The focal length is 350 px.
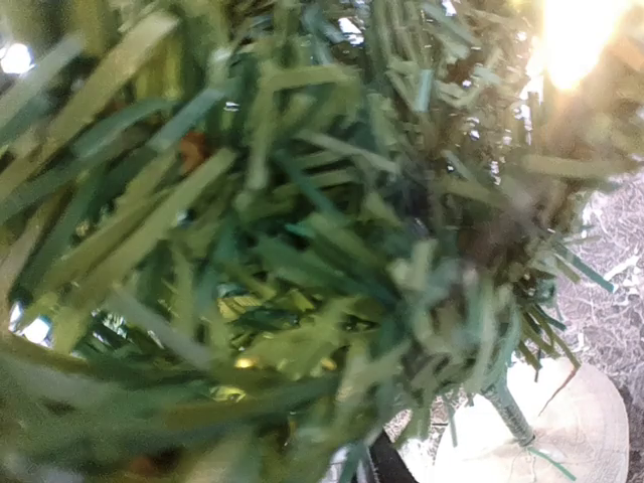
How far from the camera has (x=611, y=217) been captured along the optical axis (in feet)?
0.739

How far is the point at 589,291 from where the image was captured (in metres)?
0.197
